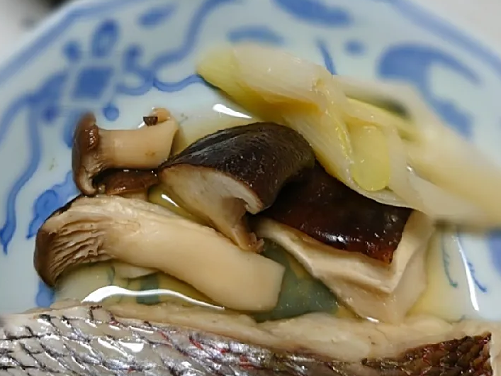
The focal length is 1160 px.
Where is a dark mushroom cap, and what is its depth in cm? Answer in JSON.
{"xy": [237, 174], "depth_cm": 26.6}
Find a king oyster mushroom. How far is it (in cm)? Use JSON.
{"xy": [155, 250], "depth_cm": 27.8}
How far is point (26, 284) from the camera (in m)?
0.278
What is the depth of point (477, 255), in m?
0.289
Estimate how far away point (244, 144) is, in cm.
27.4
